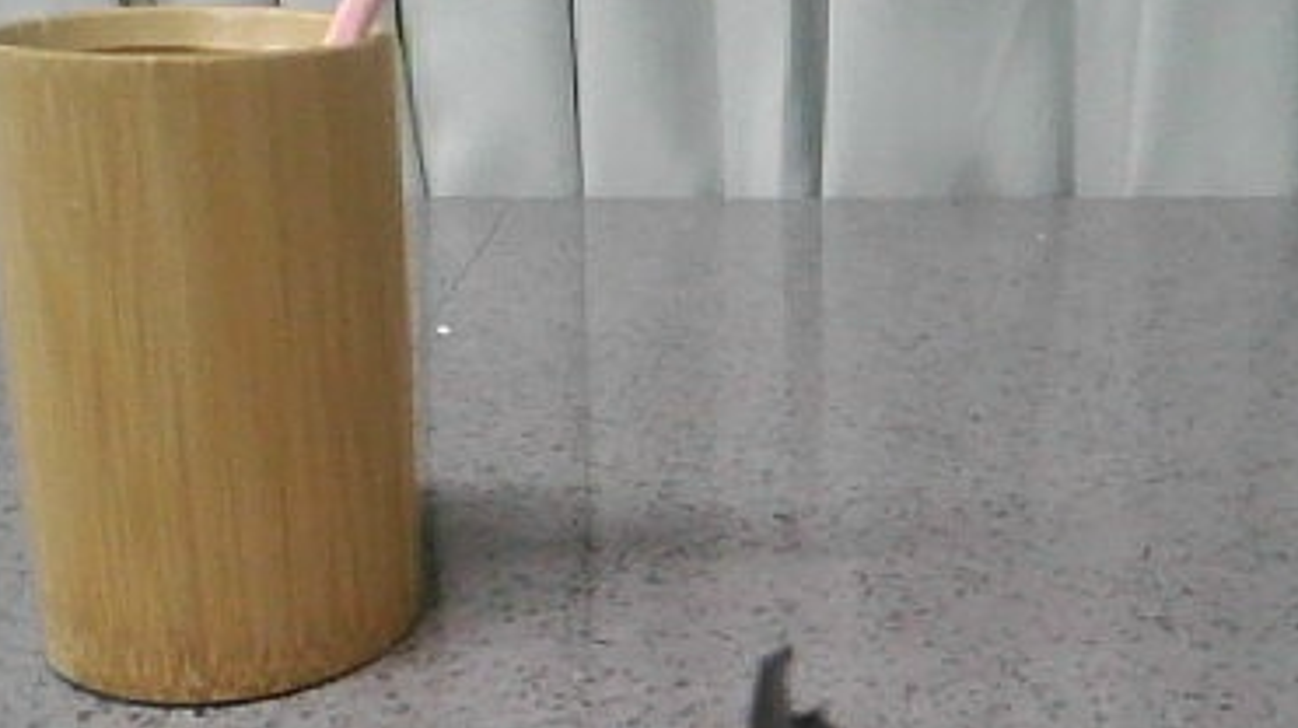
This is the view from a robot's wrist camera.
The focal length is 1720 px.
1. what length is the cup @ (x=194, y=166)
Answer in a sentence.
The length of the cup @ (x=194, y=166) is about 15.0 cm.
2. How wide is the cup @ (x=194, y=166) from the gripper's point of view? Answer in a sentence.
Measured across, the cup @ (x=194, y=166) comes to 7.7 cm.
